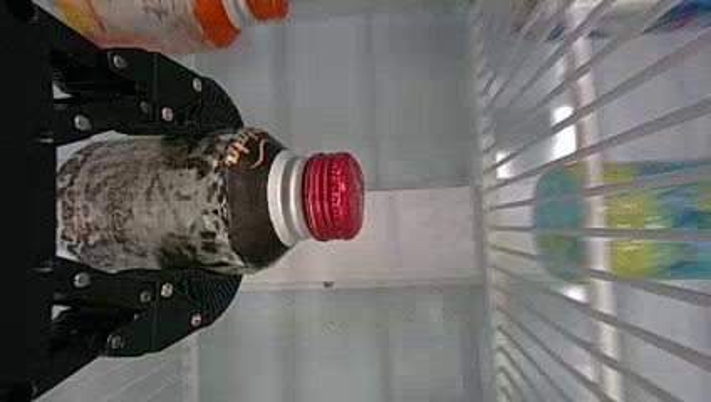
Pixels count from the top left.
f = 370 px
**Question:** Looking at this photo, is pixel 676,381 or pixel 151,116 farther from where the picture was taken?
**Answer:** Pixel 676,381

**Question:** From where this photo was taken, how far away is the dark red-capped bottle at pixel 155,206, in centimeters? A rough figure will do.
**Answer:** 13 cm

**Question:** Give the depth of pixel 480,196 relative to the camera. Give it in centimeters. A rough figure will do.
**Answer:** 33 cm

